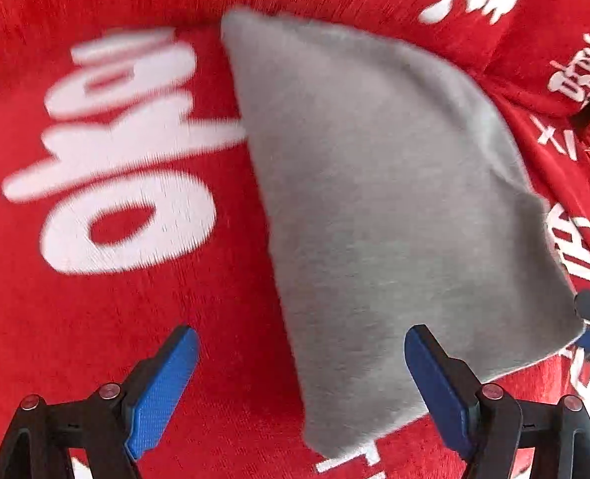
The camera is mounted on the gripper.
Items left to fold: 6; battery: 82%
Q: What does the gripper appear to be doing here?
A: Probably folding or picking up cloth
Q: What distance separates the spot at pixel 39,305 from the camera? (in centimeters) Answer in a sentence.
A: That's 14.2 cm.
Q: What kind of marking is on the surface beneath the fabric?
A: White lettering
Q: Taking depth into account, what's the distance between the spot at pixel 319,156 and the folded grey garment seen at 388,204? (in centimeters) Tell me briefly.
A: Best guess: 4.7 cm.
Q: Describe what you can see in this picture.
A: A piece of soft grey fabric lies on a red cloth with white lettering, with two blue-padded gripper fingers at the bottom of the view.
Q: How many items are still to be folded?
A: There are 6 items left to fold.
